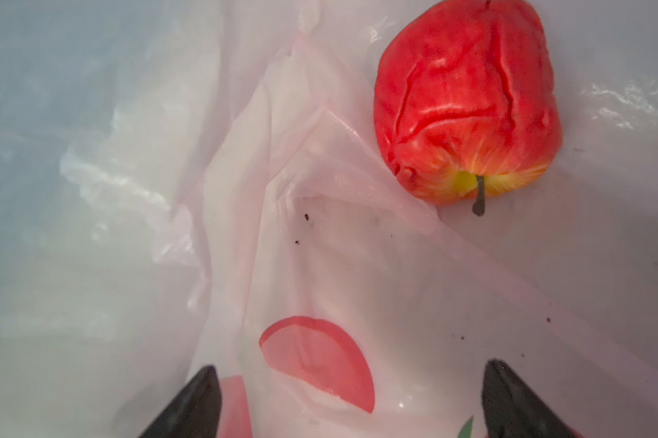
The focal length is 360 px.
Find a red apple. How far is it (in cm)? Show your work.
Location: (466, 103)
Endpoints: (446, 0), (478, 182)
Size in the image = √((478 − 446)² + (182 − 0)²) = 185 px
Real size ≈ 6.2 cm
Depth = focal length × real size ÷ size in the image = 360 × 6.2 ÷ 185 = 12.1 cm
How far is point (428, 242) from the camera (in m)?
0.163
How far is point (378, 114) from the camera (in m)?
0.133
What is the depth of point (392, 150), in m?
0.127
